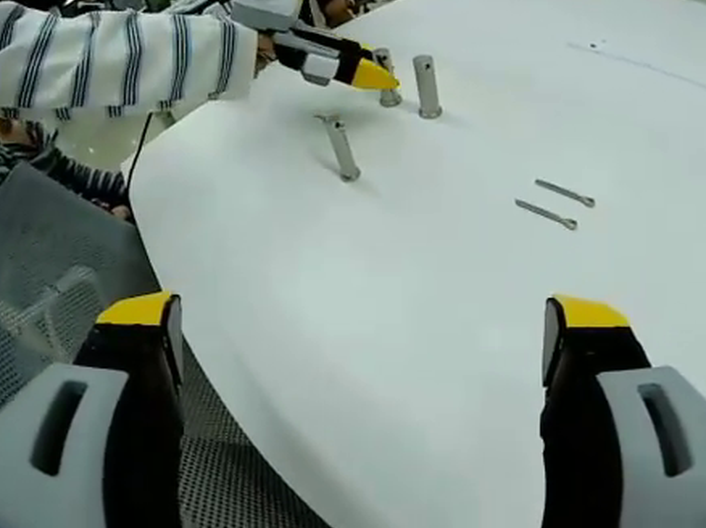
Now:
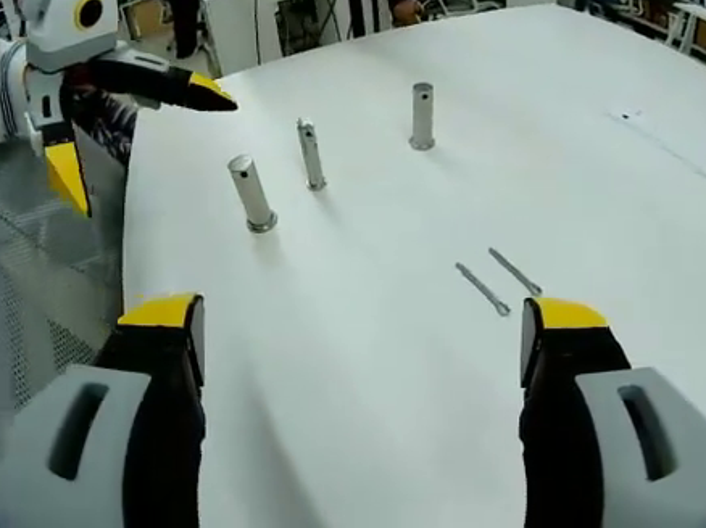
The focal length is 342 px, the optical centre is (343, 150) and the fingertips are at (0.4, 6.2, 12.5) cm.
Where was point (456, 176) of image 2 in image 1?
[474, 130]
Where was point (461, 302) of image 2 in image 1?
[533, 230]
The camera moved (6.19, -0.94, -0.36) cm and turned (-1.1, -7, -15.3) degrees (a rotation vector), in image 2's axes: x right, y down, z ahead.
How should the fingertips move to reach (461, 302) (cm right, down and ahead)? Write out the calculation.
In image 1: (533, 230)
Lens distortion: too large to triangulate
Depth: about 19.7 cm
Right of the camera: about 7.6 cm
Down from the camera: about 9.9 cm
From the fingertips = (right, down, depth) - fingertips = (7.6, 9.9, 19.7) - (0.4, 6.2, 12.5) = (7.2, 3.7, 7.2) cm
If I closed now, would that point be between the fingertips? no
